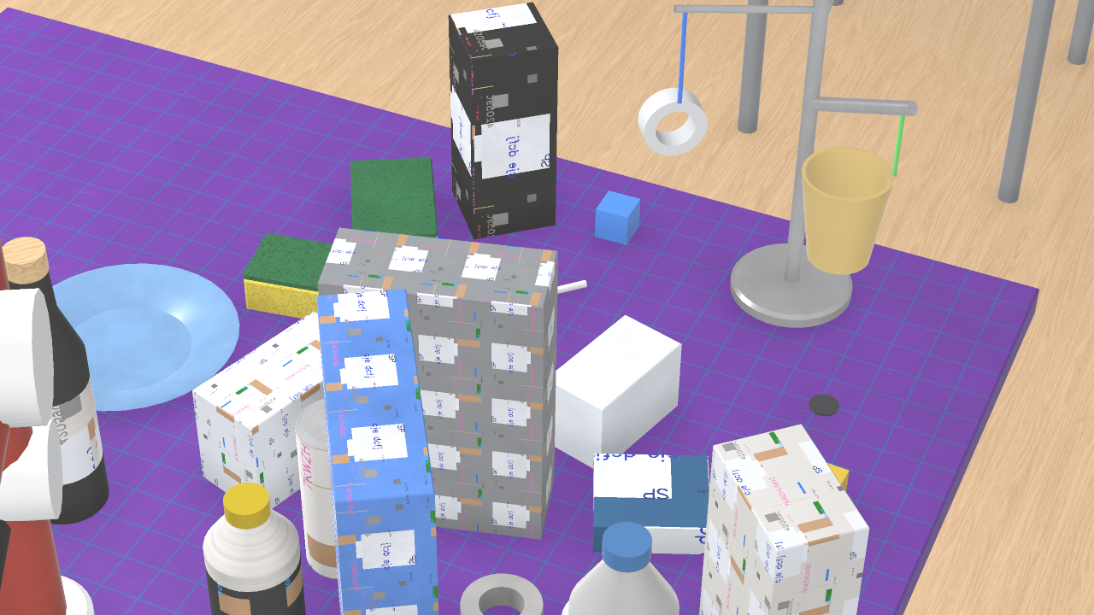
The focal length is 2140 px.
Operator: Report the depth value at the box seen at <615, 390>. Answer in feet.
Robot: approximately 5.2 ft
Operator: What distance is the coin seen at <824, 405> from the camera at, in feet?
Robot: approximately 5.5 ft
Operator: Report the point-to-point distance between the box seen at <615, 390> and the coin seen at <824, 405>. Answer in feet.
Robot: approximately 0.6 ft
